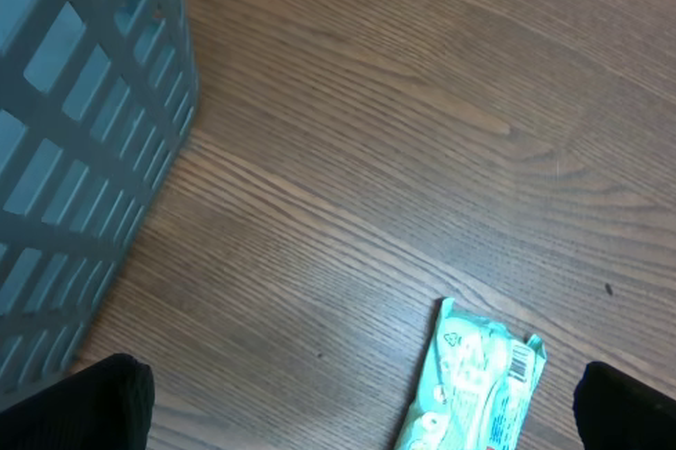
<question>which direction does the grey basket located at [57, 72] have to move sideways to be centered in the pic?</question>
<answer>right</answer>
<question>What depth direction, closer to the camera or farther from it, takes the grey basket located at [57, 72] to the small teal packet?</question>
<answer>farther</answer>
<question>To get to the grey basket located at [57, 72], must the small teal packet move right or left in the picture?</question>
<answer>left</answer>
<question>Image-space vertical direction of the grey basket located at [57, 72] relative to the small teal packet: up or down?</question>
<answer>up</answer>
